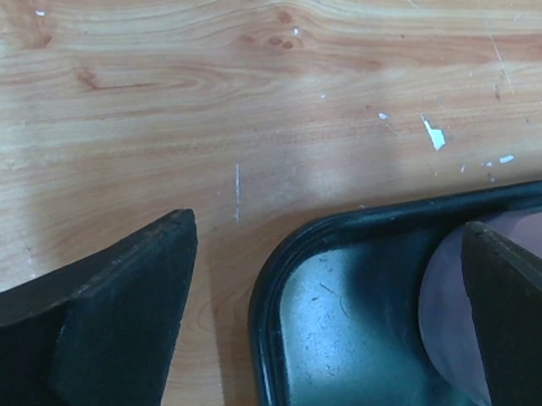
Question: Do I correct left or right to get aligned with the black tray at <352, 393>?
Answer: right

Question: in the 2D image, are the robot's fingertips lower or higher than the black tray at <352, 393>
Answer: higher

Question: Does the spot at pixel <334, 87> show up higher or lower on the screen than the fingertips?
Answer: higher

